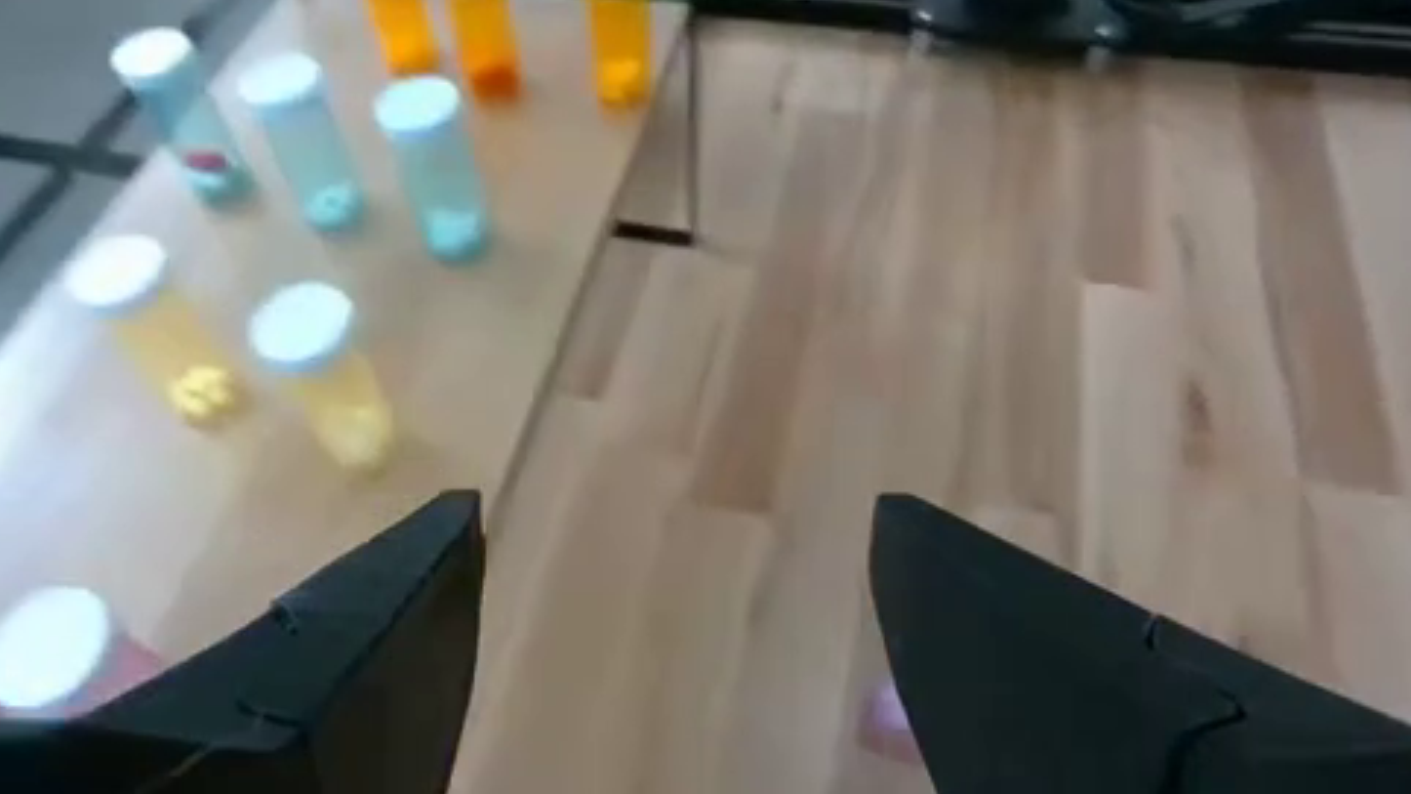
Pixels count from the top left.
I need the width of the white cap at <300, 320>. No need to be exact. roughly 26 mm
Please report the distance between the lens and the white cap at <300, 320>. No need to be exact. roughly 245 mm
